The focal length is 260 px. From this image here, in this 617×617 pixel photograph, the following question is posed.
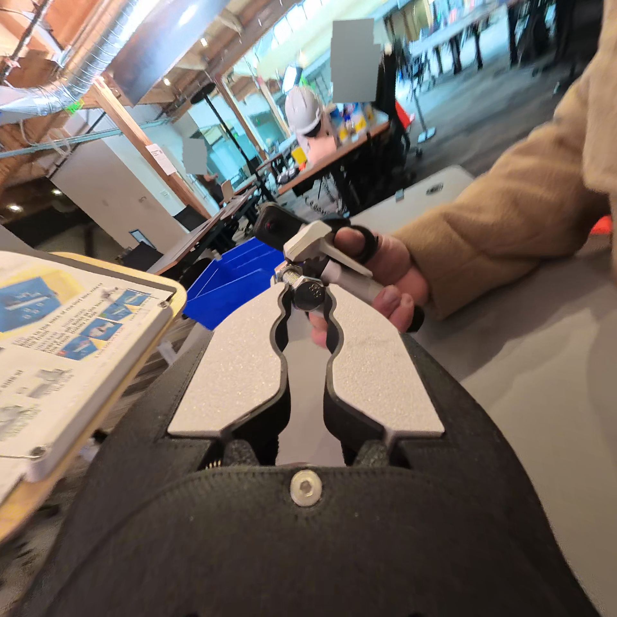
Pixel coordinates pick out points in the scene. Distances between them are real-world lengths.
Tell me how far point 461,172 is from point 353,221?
25.0cm

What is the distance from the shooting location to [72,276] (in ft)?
1.216

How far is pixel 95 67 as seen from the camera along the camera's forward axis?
9.884 feet

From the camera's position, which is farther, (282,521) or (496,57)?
(496,57)

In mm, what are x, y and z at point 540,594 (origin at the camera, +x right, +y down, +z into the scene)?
(34, 42, 38)

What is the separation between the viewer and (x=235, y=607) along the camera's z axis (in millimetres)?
37

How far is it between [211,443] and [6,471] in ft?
0.940

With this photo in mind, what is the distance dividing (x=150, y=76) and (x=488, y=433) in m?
5.242

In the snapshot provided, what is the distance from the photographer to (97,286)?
1.208ft

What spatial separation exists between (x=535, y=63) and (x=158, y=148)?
519.1cm

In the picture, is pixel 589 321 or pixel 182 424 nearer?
pixel 182 424

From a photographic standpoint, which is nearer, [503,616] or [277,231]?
[503,616]

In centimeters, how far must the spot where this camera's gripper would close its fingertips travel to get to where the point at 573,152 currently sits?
32.2

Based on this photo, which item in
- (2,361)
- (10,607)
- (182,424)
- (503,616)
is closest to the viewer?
(503,616)

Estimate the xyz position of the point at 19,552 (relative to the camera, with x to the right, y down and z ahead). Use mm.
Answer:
(-1933, 1634, 1731)

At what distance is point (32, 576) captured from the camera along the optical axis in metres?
1.513

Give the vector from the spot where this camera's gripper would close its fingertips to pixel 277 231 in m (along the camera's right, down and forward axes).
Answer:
(-0.035, -0.076, 0.149)

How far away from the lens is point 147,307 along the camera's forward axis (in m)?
0.362

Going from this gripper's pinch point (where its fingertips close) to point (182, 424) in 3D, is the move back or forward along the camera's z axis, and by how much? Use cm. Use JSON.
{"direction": "back", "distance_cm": 7.9}

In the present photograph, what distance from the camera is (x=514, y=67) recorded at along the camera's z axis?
11.643 ft

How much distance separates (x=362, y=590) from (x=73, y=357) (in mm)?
369

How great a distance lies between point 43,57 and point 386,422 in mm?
5256

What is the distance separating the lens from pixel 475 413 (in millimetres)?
67

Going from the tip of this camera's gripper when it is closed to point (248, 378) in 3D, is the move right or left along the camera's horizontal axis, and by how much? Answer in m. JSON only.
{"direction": "left", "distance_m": 0.017}

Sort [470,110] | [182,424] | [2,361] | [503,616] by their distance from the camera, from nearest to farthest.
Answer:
[503,616] < [182,424] < [2,361] < [470,110]

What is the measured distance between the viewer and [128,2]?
2.612 m

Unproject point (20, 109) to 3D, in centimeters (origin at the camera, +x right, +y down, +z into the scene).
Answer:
(-311.1, -215.6, 279.8)
